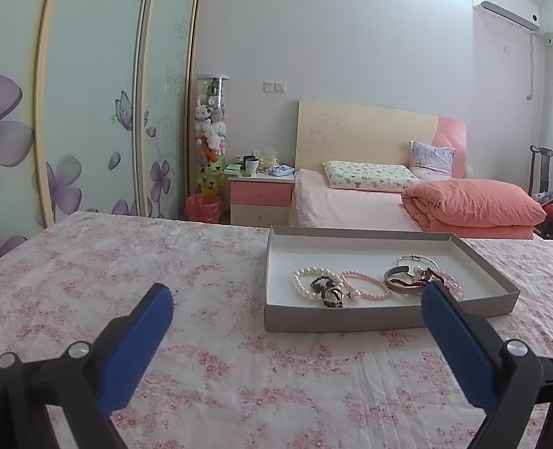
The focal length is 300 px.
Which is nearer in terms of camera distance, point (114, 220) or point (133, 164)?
point (114, 220)

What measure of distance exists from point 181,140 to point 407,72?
1.910 meters

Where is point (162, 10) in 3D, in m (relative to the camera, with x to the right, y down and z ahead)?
(-0.723, -1.269, 1.395)

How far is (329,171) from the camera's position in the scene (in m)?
2.026

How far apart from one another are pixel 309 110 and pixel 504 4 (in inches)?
86.88

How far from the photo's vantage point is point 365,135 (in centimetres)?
221.7

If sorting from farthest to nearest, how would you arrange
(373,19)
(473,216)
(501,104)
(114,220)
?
(501,104)
(373,19)
(473,216)
(114,220)

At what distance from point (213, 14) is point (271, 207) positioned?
64.18 inches

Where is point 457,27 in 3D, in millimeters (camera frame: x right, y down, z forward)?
(1576, -1724, 1882)

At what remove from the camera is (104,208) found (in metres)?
1.257

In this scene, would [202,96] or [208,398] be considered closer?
[208,398]

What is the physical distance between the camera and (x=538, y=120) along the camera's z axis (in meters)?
2.117

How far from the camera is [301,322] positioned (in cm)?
29.0

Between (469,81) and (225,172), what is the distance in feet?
7.385

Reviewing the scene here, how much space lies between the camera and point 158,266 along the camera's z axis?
40.0 centimetres

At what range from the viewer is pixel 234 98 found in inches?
87.10

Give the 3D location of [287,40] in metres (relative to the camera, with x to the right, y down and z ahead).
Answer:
(0.064, -1.421, 2.033)

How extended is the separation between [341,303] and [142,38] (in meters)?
1.625

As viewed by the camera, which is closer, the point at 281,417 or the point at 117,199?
the point at 281,417

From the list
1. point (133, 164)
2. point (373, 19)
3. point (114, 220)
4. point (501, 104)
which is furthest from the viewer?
point (501, 104)

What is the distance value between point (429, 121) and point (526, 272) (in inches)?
85.21

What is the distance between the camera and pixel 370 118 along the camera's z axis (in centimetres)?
217.8

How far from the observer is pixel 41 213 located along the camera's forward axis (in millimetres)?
768
